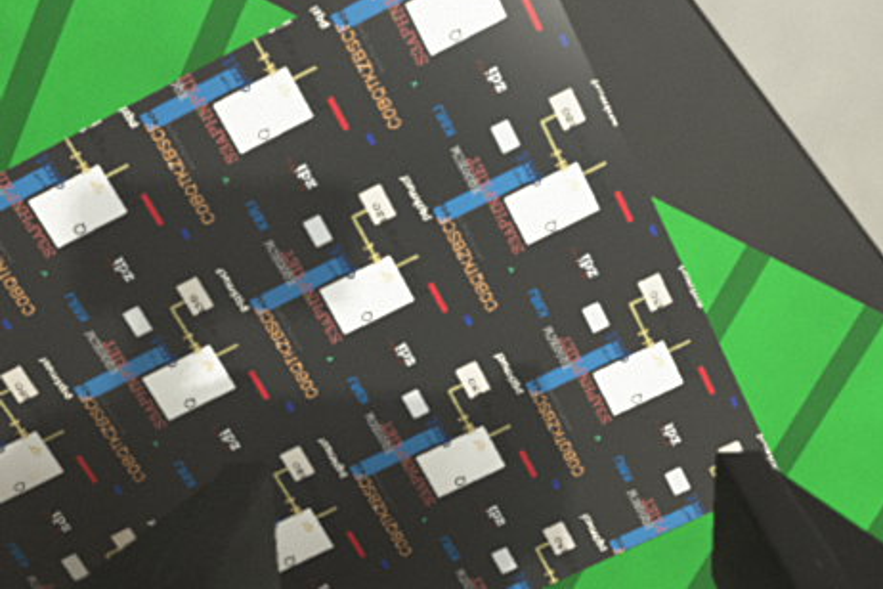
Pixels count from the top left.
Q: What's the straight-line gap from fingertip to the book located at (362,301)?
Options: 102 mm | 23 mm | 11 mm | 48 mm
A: 102 mm
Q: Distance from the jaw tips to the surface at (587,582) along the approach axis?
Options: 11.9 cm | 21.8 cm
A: 11.9 cm
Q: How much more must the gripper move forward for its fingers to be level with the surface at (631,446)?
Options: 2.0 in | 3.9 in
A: 3.9 in
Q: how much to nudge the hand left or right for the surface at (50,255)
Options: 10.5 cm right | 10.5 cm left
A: 10.5 cm left
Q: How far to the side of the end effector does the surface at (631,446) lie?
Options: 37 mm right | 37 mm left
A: 37 mm right
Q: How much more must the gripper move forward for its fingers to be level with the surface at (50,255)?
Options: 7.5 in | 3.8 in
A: 3.8 in
